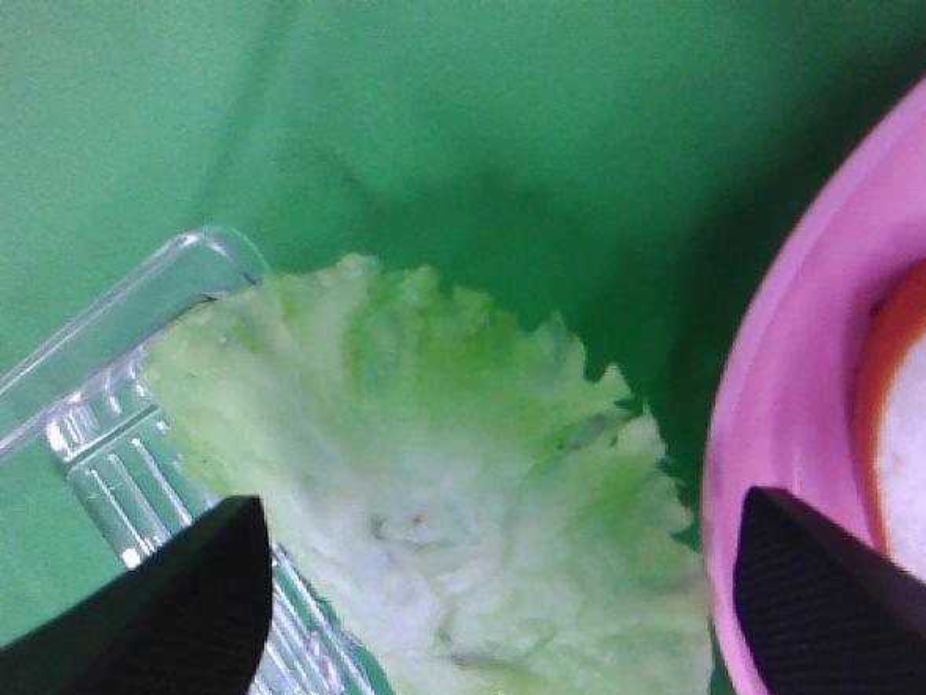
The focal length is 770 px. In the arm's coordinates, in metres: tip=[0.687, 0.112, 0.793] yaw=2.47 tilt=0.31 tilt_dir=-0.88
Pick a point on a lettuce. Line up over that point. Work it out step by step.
Lettuce: pixel (458, 518)
Going straight down, the gripper lands at: (515, 518)
Error right in the image ≈ -0.009 m
Error up in the image ≈ -0.001 m
Image right, in the arm's axes = (cos(yaw), sin(yaw)) = (cos(2.47), sin(2.47)) = (-0.783, 0.622)
Image up, in the arm's axes = (-sin(yaw), cos(yaw)) = (-0.622, -0.783)
Move = error right · image right + error up · image up = -0.009 · (-0.783, 0.622) + (-0.001) · (-0.622, -0.783) = (0.008, -0.005) m
Target = tip + move = (0.687, 0.112) + (0.008, -0.005) = (0.695, 0.107) m
Distance to move = √(0.008² + (-0.005)²) = 0.009 m
Lined up before moving (within 0.02 m)? 0.009 < 0.02, so yes
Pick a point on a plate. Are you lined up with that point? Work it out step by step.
Plate: pixel (793, 393)
Going straight down, the gripper lands at: (515, 518)
Error right in the image ≈ 0.043 m
Error up in the image ≈ 0.018 m
Image right, in the arm's axes = (cos(yaw), sin(yaw)) = (cos(2.47), sin(2.47)) = (-0.783, 0.622)
Image up, in the arm's axes = (-sin(yaw), cos(yaw)) = (-0.622, -0.783)
Move = error right · image right + error up · image up = 0.043 · (-0.783, 0.622) + 0.018 · (-0.622, -0.783) = (-0.045, 0.013) m
Target = tip + move = (0.687, 0.112) + (-0.045, 0.013) = (0.642, 0.125) m
Distance to move = √((-0.045)² + 0.013²) = 0.047 m
Lined up (within 0.02 m)? 0.047 ≥ 0.02, so no
